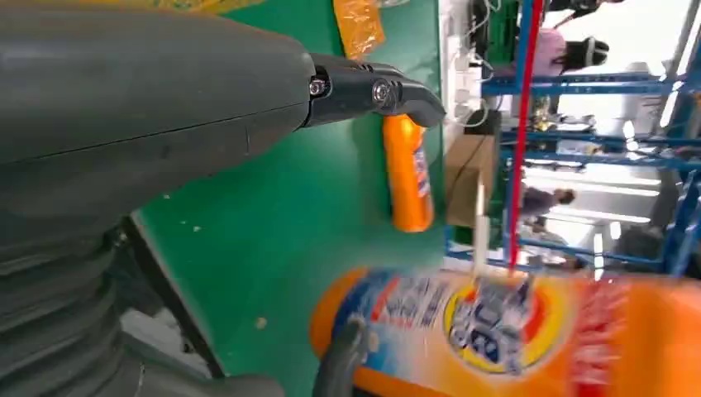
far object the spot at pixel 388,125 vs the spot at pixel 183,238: The spot at pixel 388,125
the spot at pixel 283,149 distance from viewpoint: 17.3 inches
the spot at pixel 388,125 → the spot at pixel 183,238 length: 16.7 inches
